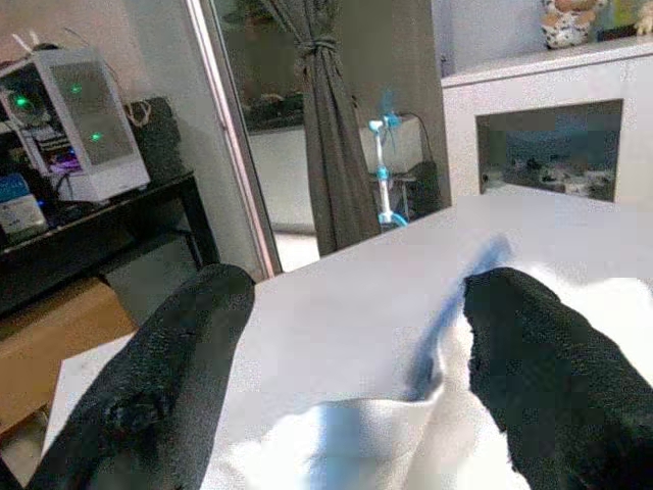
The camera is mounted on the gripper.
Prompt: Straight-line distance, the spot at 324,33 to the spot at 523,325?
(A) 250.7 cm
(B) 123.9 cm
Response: B

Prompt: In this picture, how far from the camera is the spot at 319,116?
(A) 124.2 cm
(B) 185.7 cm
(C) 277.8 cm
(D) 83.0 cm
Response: A

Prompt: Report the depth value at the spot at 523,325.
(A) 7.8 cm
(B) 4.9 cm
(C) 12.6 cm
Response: A

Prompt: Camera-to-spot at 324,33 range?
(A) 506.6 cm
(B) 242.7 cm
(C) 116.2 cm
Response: C

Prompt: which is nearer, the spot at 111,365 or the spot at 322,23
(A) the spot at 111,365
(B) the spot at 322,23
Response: A

